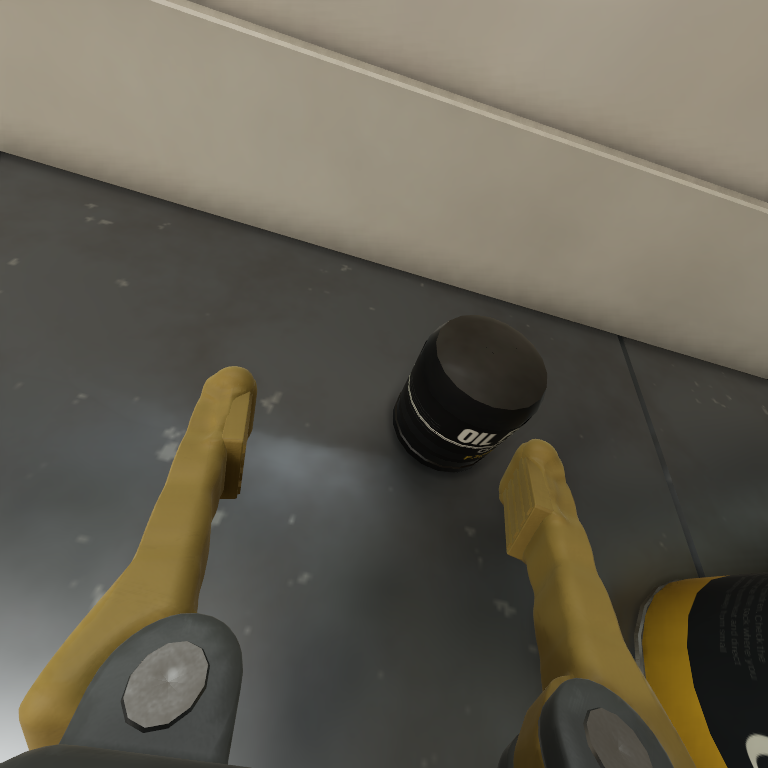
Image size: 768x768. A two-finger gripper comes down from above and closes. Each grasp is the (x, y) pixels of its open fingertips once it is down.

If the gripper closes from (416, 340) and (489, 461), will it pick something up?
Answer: Yes

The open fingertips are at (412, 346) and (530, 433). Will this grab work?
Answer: Yes

